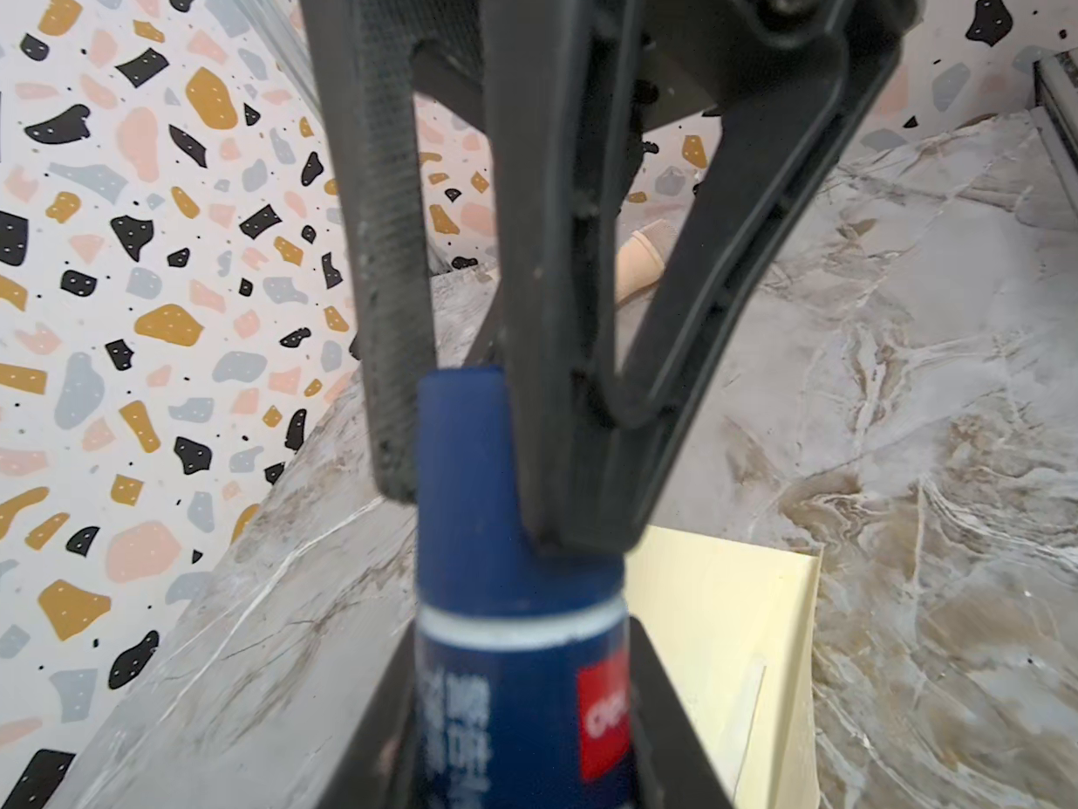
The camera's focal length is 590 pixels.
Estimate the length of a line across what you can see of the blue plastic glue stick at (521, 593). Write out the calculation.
True span ≈ 2.2 cm
Edges: (419, 598), (621, 590)
Apparent span = sqrt((621 - 419)^2 + (598 - 590)^2) = 202 px
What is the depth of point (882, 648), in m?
0.26
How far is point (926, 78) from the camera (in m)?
0.55
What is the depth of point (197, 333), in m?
0.63
